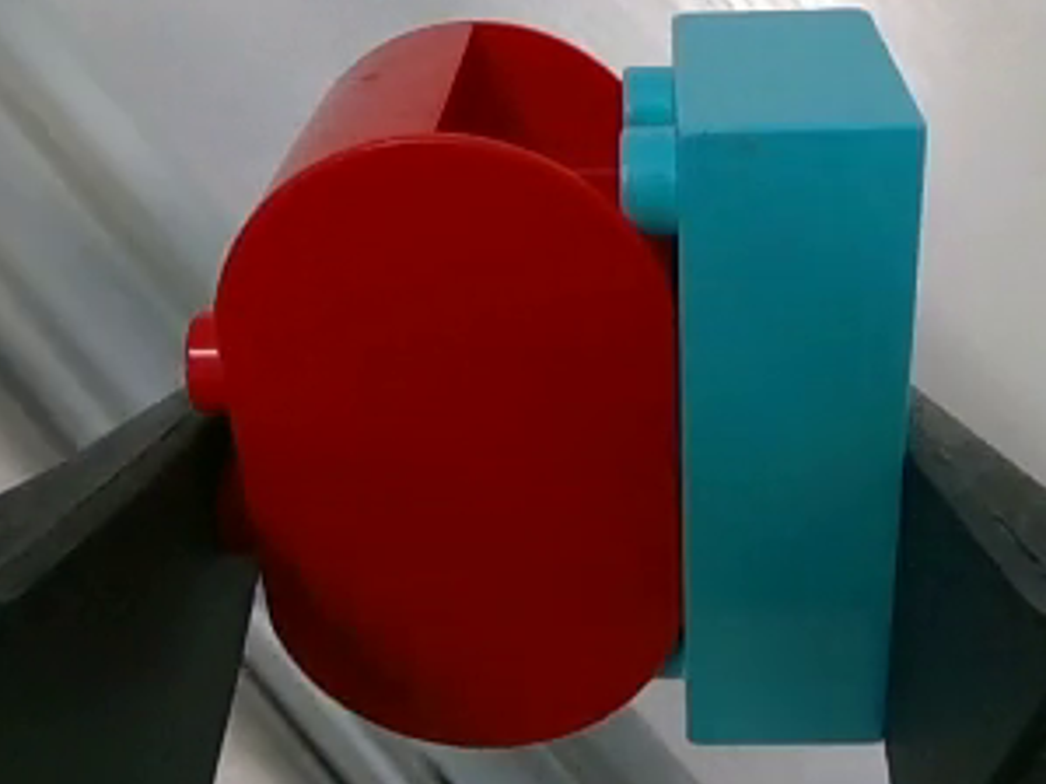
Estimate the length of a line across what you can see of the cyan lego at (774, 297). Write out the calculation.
Real size ≈ 6.9 cm
Opposite edges: (774, 12), (774, 743)
Size in pixels = 743 - 12 = 731 px
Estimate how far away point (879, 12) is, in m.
0.263
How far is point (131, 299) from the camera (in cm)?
30.2
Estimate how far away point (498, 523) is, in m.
0.120
